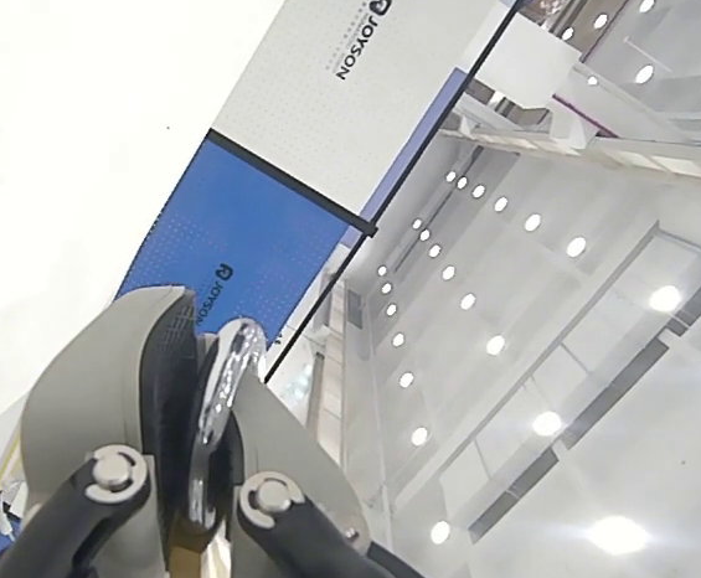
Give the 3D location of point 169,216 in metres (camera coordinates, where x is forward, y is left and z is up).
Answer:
(3.076, 0.941, 0.392)

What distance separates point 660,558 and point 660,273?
3.85m

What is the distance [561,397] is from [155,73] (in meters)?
9.69

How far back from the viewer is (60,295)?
15.92 inches

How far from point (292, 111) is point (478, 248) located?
389.99 inches

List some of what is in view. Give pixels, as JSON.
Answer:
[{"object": "shackle", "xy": [220, 391]}]

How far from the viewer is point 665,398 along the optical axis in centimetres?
790.7

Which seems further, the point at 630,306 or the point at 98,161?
the point at 630,306

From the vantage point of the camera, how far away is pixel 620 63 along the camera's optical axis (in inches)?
441.13

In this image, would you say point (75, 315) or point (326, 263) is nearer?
point (75, 315)

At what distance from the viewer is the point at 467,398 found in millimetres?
10598

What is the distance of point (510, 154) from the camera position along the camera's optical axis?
42.803 ft

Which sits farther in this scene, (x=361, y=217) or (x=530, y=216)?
(x=530, y=216)

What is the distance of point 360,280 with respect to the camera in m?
14.32

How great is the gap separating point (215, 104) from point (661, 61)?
1140.2 centimetres

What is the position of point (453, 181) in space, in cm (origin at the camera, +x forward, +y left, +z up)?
(1351.5, -207.6, 221.0)

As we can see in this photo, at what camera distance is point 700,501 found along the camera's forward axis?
6.85 metres

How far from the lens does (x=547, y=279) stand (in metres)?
10.64
